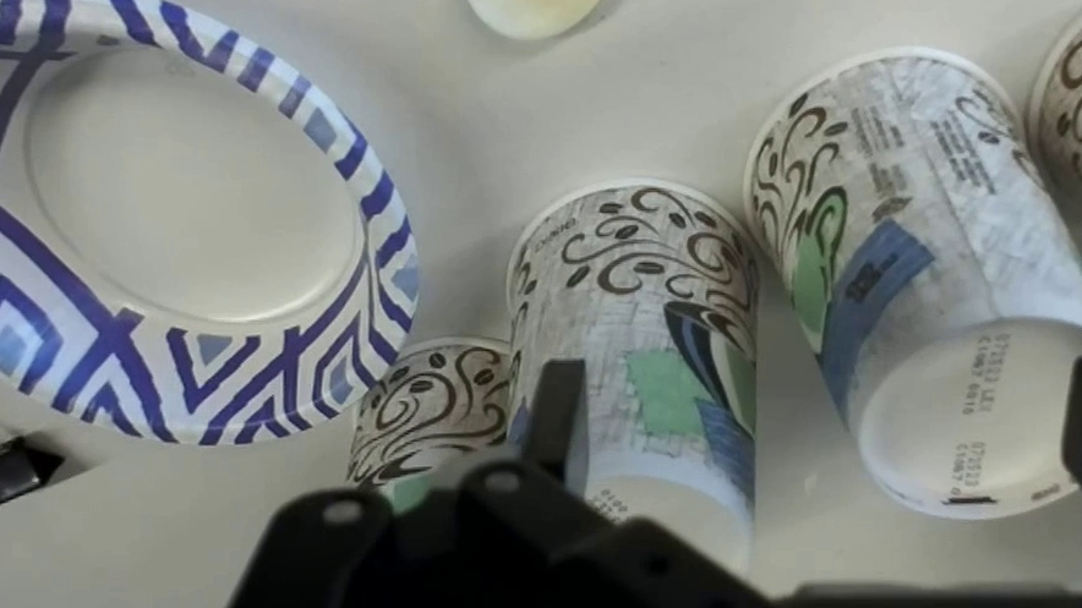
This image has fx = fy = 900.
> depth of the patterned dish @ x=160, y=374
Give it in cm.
29.9 centimeters
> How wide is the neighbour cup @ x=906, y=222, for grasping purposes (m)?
0.064 meters
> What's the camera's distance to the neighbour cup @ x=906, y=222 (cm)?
20.5 centimeters
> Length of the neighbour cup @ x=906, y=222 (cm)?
13.4 centimeters
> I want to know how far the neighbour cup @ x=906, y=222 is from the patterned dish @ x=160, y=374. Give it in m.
0.247 meters
